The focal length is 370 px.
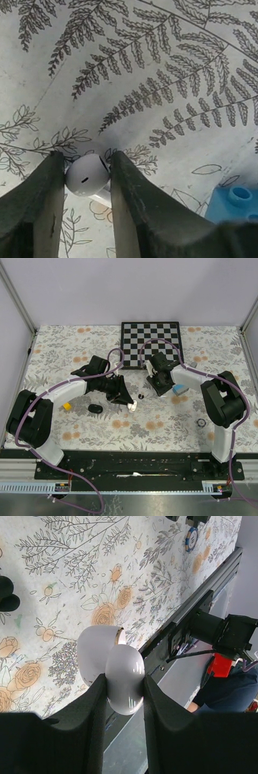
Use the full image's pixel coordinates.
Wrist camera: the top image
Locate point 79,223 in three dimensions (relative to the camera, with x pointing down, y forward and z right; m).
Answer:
(0.044, 0.170, -0.023)

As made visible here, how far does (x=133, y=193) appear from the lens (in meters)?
0.097

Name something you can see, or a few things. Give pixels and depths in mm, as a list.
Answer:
- white earbud [87, 174]: 146 mm

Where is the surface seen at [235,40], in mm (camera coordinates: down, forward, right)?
(-32, 133, 37)

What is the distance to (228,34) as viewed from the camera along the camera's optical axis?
0.131 meters

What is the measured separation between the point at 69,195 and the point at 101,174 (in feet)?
0.072

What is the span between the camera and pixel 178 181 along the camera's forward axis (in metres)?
0.164

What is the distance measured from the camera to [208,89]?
0.142 m

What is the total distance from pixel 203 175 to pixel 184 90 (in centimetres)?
4.3

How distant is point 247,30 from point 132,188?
7.2 centimetres

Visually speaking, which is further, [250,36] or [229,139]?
[229,139]

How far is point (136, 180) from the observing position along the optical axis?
0.106m

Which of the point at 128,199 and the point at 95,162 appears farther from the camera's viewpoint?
the point at 95,162

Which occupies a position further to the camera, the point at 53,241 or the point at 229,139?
the point at 229,139

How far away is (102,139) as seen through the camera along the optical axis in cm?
14.7

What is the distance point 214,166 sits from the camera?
162mm

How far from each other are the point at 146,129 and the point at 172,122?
10mm

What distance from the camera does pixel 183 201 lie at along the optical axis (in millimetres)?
171
